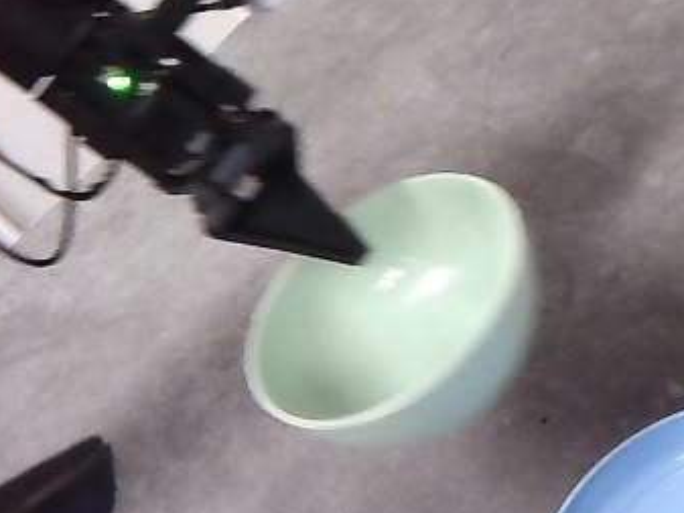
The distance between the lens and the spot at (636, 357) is 45.7 cm.
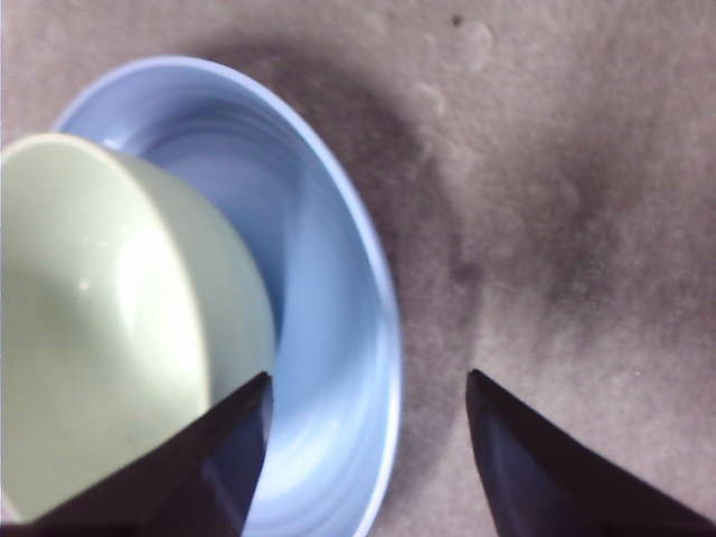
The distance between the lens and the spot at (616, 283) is 13.3 cm.
